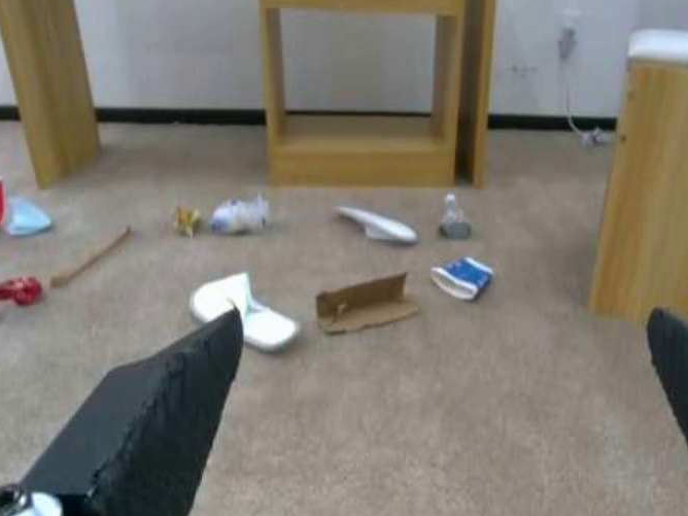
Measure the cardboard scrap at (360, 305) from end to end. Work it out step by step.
True size ~ 19.7 cm
Edges: (317, 316), (406, 295)
Size in pixels = sqrt((406 - 317)**2 + (316 - 295)**2) = 91 px
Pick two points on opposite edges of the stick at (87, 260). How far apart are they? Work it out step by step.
True size ~ 23.3 cm
Edges: (50, 286), (130, 233)
Size in pixels = sqrt((130 - 50)**2 + (286 - 233)**2) = 96 px
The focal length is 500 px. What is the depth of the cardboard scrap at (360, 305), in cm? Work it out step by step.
Depth = focal length * true size / size in pixels = 500 * 19.7 / 91 = 108.2 cm
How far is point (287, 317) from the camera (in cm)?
101.5
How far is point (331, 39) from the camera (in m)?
2.005
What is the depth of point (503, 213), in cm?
147.6
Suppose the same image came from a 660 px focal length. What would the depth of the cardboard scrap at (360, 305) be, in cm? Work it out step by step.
Depth = focal length * true size / size in pixels = 660 * 19.7 / 91 = 142.9 cm
